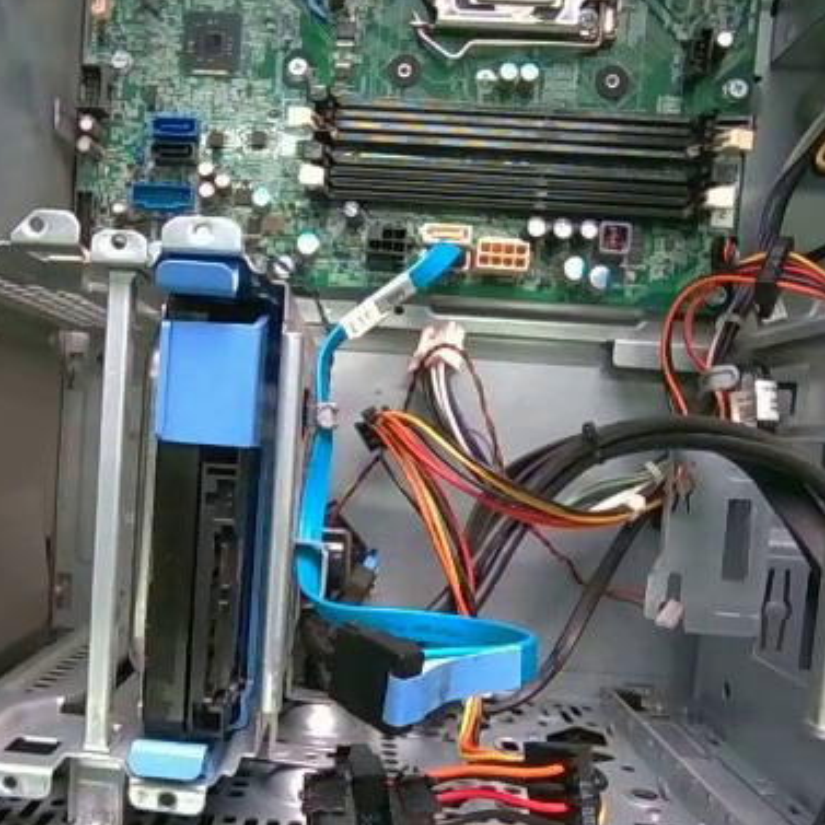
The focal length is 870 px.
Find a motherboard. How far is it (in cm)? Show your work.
Location: (528, 108)
Opposite edges: (68, 131), (751, 131)
Apparent span = 751 - 68 = 683 px
Actual span ≈ 24.7 cm
Distance from the camera = focal length × actual span / apparent span = 870 × 24.7 / 683 = 31.5 cm
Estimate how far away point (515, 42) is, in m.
0.315
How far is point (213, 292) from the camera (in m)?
0.185
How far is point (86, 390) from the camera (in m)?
0.352
